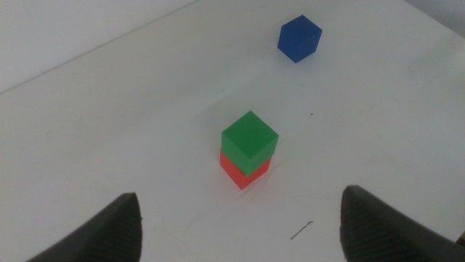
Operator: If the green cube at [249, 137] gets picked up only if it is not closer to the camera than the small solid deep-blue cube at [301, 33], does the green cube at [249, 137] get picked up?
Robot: no
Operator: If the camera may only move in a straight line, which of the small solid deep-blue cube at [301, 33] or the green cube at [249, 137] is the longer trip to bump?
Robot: the small solid deep-blue cube
